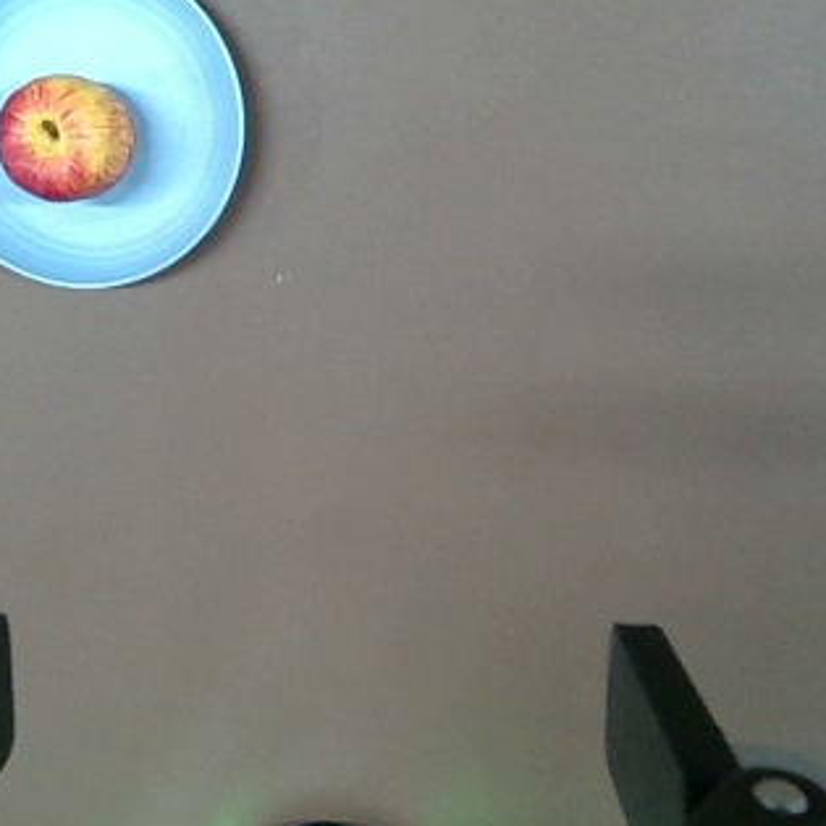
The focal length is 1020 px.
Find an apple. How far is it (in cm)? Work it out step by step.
Location: (66, 129)
Edges: (65, 74), (65, 200)
Size in the image = 200 − 74 = 126 px
Real size ≈ 7.0 cm
Depth = focal length × real size ÷ size in the image = 1020 × 7.0 ÷ 126 = 56.7 cm
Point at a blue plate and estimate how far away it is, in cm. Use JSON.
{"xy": [95, 14], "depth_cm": 60.4}
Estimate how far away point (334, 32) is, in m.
0.605
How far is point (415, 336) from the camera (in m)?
0.638
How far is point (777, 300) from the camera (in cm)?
62.2
